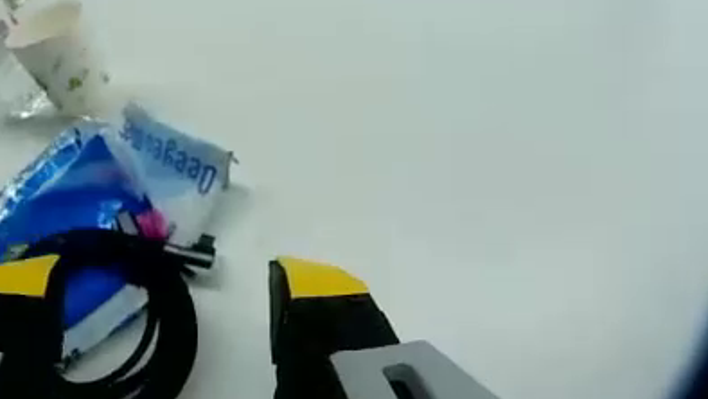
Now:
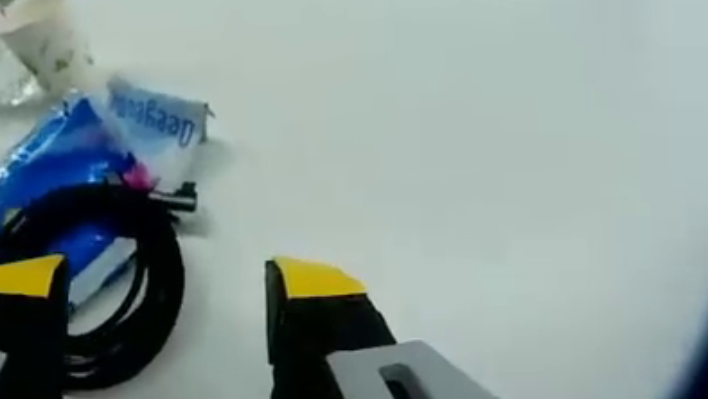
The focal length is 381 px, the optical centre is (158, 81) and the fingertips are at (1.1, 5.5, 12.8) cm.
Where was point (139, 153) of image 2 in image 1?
[155, 197]
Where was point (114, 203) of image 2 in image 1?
[126, 251]
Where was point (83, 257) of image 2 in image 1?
[90, 301]
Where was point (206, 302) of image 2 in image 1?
[220, 358]
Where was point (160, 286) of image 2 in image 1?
[172, 341]
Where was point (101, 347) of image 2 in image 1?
[109, 398]
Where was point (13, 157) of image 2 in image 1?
[20, 184]
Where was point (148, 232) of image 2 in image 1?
[160, 283]
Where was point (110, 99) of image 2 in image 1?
[125, 128]
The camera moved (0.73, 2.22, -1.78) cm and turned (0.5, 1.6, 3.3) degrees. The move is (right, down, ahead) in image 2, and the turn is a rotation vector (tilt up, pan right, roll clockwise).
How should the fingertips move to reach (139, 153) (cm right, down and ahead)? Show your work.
In image 1: (155, 197)
Lens distortion: small
With the camera's turn undone = (155, 197) rotated by (-0.5, -1.6, -3.3) degrees = (151, 201)
Shift in y = 201 - 153 = 48 px
Pixels from centre = 201 - 81 = 120 px
Depth = (focal length · move down - pixels from centre · move ahead) / shift = (381 · 2.22 - 120 · (-1.78)) / 48 = (845.82 - (-213.6)) / 48 = 1059.42 / 48 = 22.1 cm
Right of the camera = (x - centre x) · depth / focal length = (139 - 158) · 22.1 / 381 = -1.1 cm
Down from the camera = (y - centre y) · depth / focal length = (153 - 81) · 22.1 / 381 = 4.2 cm
From the fingertips = (right, down, depth) - fingertips = (-1.1, 4.2, 22.1) - (1.1, 5.5, 12.8) = (-2.2, -1.3, 9.3) cm
Between the fingers? no
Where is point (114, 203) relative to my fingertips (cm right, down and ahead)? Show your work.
In image 1: (126, 251)
Lens distortion: too large to triangulate
Estimated depth ≈ 18.8 cm
Right of the camera ≈ -2.3 cm
Down from the camera ≈ 6.3 cm
From the fingertips = (right, down, depth) - fingertips = (-2.3, 6.3, 18.8) - (1.1, 5.5, 12.8) = (-3.4, 0.8, 6.0) cm
Between the fingers? no
